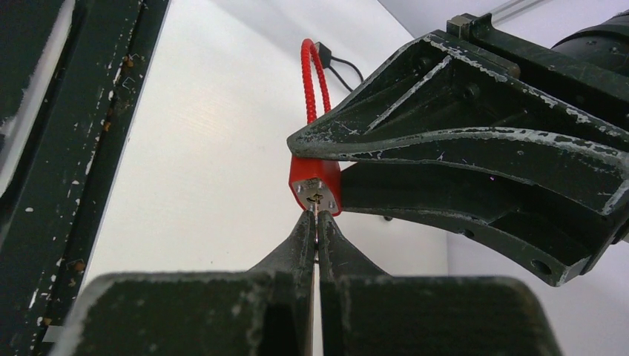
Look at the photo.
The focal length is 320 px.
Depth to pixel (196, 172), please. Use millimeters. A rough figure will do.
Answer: 374
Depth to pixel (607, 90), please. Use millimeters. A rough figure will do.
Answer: 101
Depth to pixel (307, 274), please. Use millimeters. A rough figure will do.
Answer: 80
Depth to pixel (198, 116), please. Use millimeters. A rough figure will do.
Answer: 388
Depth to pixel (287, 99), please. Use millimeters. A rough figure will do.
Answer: 491
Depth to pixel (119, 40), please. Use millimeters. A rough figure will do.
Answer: 337
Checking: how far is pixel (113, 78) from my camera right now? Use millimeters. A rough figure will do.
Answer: 327
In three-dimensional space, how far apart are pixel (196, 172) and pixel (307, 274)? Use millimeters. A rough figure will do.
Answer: 326
